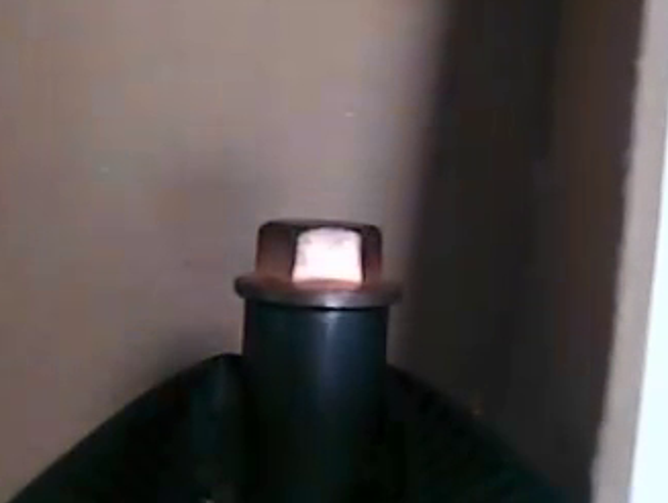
Measured from the camera, the cardboard box at (58,115) is 6.7 inches away.
Measured from the camera, the spot at pixel (211,7) is 6.8 inches away.
For the spot at pixel (291,154) versus the spot at pixel (323,385), the deeper object is the spot at pixel (291,154).
Of the spot at pixel (434,456) and the spot at pixel (452,174), the one sitting further away is the spot at pixel (452,174).
The cardboard box at (58,115) lies at a distance from the spot at pixel (323,385) of about 3.2 inches.
The camera is separated from the spot at pixel (501,19) by 6.6 inches.
Measured from the camera, the spot at pixel (532,64) is 6.5 inches away.
